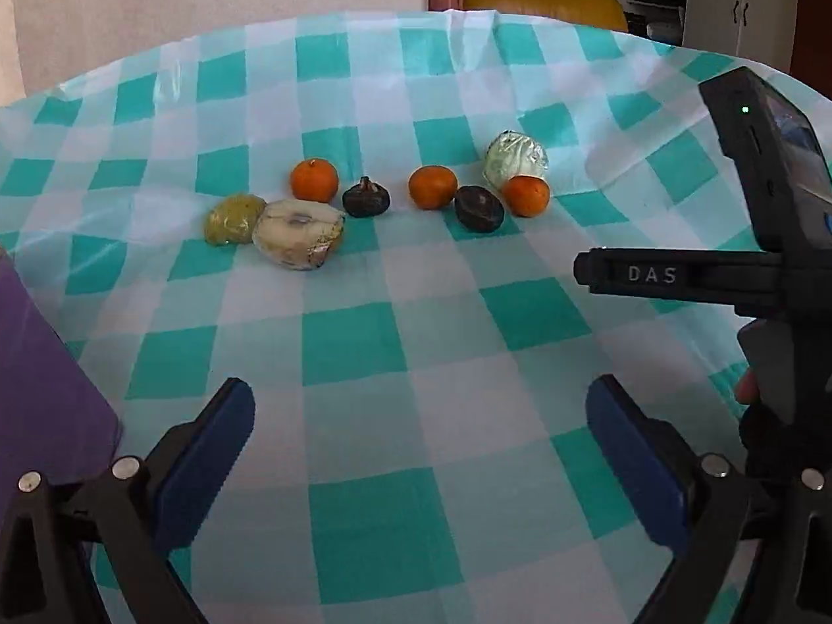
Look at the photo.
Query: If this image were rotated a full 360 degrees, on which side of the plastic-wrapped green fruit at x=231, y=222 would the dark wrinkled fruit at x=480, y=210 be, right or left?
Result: Right
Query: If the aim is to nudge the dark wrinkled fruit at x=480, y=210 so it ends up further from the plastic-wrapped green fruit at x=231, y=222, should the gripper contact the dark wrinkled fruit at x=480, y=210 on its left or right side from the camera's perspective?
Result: Left
